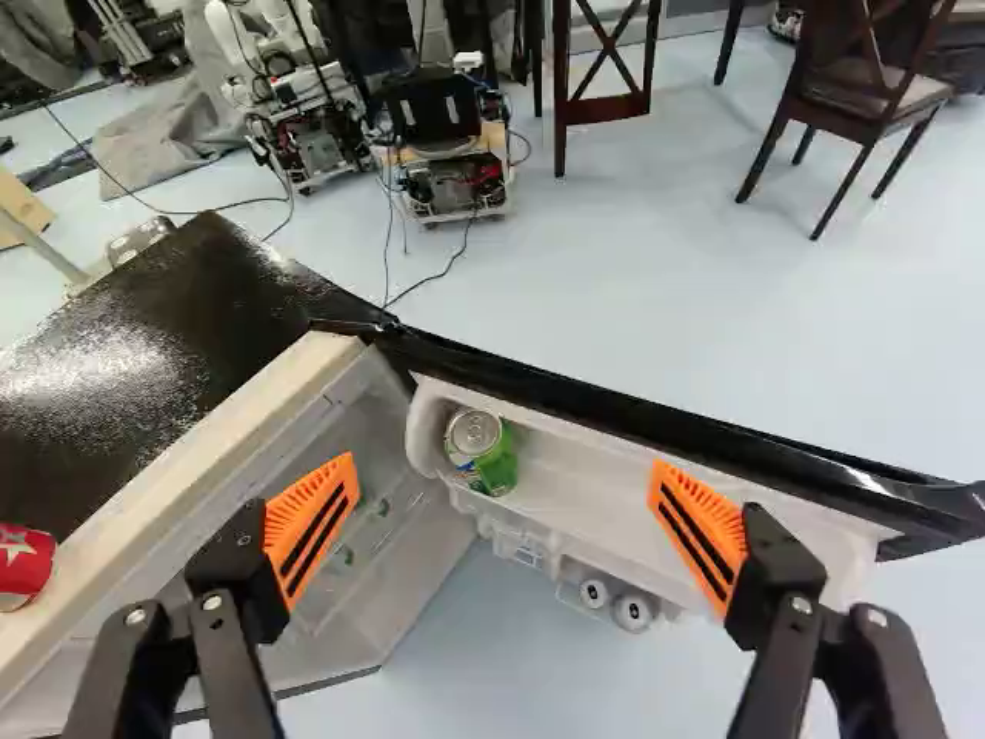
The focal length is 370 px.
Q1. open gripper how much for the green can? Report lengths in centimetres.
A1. Probably around 6.3cm.

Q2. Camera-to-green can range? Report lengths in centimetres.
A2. Close to 34.5cm.

